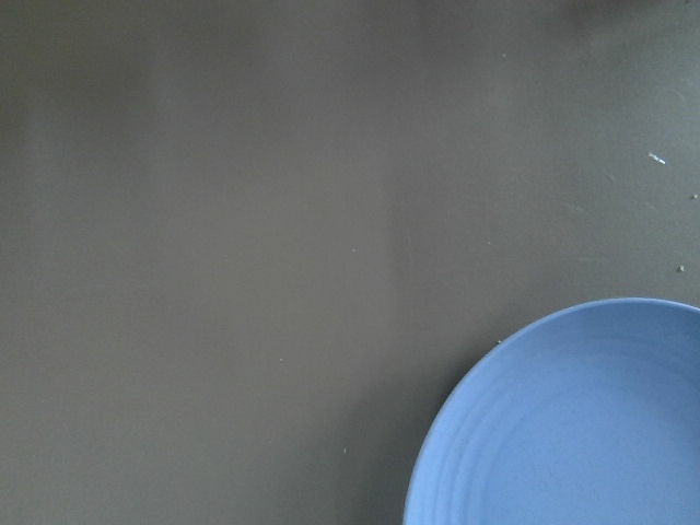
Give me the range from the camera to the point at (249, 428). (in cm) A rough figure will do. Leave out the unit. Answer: 25
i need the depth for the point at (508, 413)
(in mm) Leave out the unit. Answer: 256
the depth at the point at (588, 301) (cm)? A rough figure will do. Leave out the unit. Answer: 27
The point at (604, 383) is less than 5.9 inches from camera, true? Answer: No.
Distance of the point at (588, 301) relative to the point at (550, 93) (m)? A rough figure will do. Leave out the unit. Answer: 0.11
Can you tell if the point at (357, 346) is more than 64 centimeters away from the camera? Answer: No.
